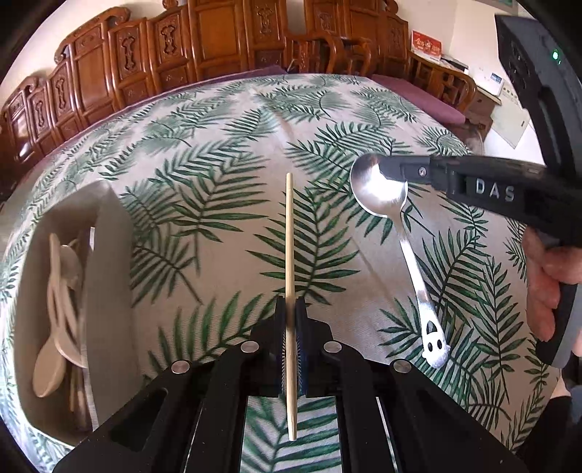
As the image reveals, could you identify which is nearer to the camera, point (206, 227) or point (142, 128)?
point (206, 227)

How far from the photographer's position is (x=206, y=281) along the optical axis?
0.496 feet

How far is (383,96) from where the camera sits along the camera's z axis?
0.393 meters

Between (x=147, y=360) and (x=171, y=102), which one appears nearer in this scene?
(x=147, y=360)

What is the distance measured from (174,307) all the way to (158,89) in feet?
3.854

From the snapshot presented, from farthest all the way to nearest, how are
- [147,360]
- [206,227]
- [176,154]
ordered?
[176,154] → [206,227] → [147,360]

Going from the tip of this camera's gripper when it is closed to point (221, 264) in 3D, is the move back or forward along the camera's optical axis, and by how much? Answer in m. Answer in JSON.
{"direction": "forward", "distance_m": 0.028}

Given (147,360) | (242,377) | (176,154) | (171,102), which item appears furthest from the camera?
(171,102)

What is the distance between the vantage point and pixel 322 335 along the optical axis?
8.5 cm

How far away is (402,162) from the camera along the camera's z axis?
0.130 m

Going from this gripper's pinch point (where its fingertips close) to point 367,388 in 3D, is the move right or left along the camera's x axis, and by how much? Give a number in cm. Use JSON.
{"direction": "right", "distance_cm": 2.3}

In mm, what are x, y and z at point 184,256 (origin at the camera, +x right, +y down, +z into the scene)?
(-83, 7, 162)

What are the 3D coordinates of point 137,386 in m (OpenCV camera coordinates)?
(-0.100, 0.091, 0.100)

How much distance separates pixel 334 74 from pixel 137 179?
55.5cm

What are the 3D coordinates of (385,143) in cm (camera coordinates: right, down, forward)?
(12.8, -14.0, 26.1)

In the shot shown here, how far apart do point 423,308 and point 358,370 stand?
0.089 meters

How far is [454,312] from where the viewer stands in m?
0.138

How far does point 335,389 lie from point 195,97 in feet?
1.703

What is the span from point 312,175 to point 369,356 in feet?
0.554

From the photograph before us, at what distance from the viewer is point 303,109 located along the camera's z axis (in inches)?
12.14

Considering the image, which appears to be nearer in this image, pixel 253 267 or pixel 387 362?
pixel 387 362

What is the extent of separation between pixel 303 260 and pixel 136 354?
0.142 m

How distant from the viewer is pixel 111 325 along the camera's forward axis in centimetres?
10.0

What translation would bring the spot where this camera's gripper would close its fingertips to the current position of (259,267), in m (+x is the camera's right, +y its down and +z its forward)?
(-0.022, -0.020, 0.028)

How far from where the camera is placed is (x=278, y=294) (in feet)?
0.485

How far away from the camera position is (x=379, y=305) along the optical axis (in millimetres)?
144

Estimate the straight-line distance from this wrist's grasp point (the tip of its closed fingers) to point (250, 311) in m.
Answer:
0.029
